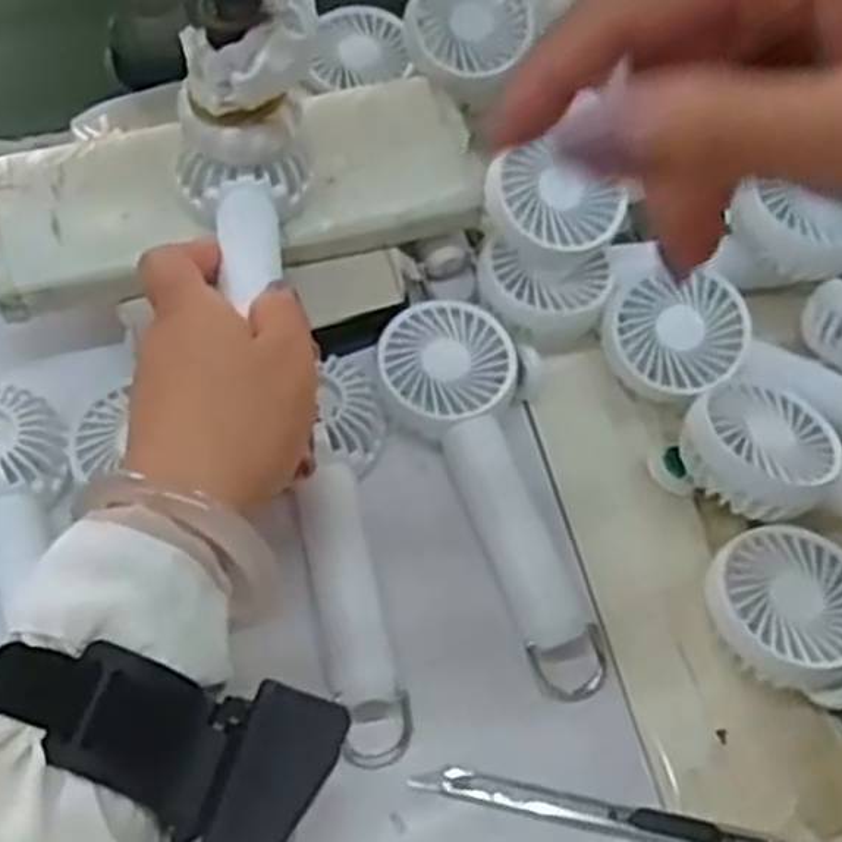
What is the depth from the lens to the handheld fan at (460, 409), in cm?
43.5
